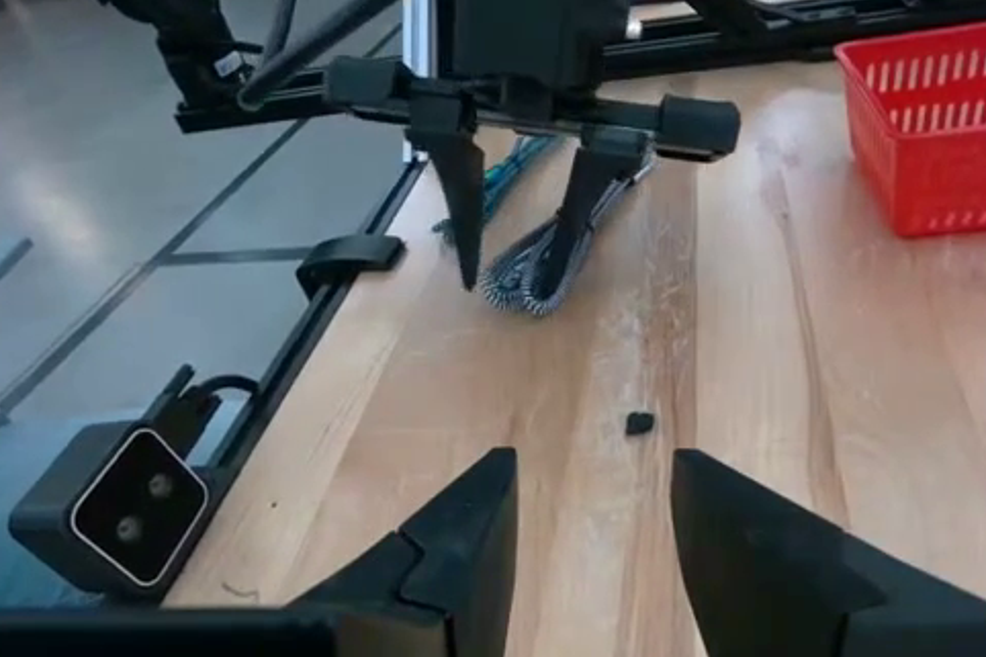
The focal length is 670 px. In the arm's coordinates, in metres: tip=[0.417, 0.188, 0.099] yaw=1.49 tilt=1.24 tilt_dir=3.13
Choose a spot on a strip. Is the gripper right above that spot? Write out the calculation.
Strip: at (530, 269)
Where the gripper would land: below the image
Gap right in the image: about -0.028 m
Gap up in the image: about 0.206 m
Image right, in the arm's axes = (cos(yaw), sin(yaw)) = (cos(1.49), sin(1.49)) = (0.081, 0.997)
Image up, in the arm's axes = (-sin(yaw), cos(yaw)) = (-0.997, 0.081)
Move = gap right * image right + gap up * image up = -0.028 * (0.081, 0.997) + 0.206 * (-0.997, 0.081) = (-0.208, -0.011) m
New position = tip + move = (0.417, 0.188) + (-0.208, -0.011) = (0.209, 0.177) m
Length of the move = sqrt((-0.208)^2 + (-0.011)^2) = 0.208 m
Lined up (within 0.02 m)? 0.208 >= 0.02, so no
